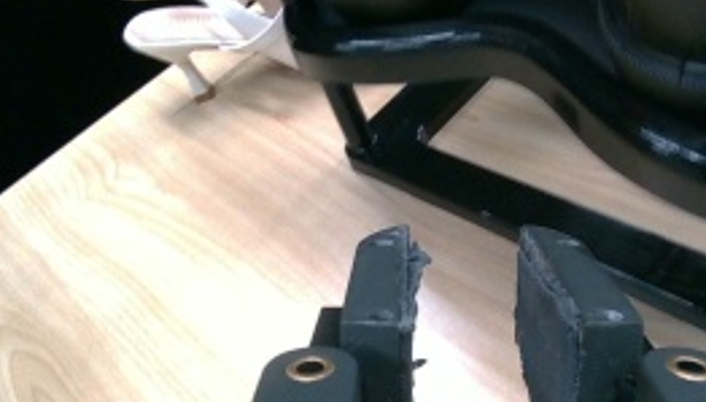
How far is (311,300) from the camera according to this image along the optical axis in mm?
310

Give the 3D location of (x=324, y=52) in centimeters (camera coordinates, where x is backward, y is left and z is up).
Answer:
(-26.0, 1.1, 6.3)

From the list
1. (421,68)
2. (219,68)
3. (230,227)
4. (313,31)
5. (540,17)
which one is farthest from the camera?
(219,68)

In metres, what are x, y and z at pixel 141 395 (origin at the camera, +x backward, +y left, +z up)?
(-0.309, 0.108, -0.101)

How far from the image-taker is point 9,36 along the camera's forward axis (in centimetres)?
55.8

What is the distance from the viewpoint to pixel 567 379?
7.5 centimetres

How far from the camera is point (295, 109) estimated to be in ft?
1.426

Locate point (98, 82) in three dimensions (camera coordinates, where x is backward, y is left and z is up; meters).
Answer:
(-0.615, 0.247, 0.115)

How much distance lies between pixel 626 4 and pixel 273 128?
307mm

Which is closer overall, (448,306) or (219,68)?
(448,306)

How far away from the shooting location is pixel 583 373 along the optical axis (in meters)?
0.072

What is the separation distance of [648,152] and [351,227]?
195 mm

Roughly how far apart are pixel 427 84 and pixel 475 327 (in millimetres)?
176

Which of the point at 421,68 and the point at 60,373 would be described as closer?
the point at 421,68

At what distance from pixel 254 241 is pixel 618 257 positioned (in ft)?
0.676

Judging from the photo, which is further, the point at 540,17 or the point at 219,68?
the point at 219,68

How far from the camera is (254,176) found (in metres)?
0.400

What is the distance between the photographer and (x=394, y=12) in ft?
0.775

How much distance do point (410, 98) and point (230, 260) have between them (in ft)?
0.488

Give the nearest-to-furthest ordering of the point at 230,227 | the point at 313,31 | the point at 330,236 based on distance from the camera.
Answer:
1. the point at 313,31
2. the point at 330,236
3. the point at 230,227

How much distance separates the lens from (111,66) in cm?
61.9

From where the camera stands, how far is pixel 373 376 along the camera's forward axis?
0.253 feet

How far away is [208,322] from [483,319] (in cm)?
15.2
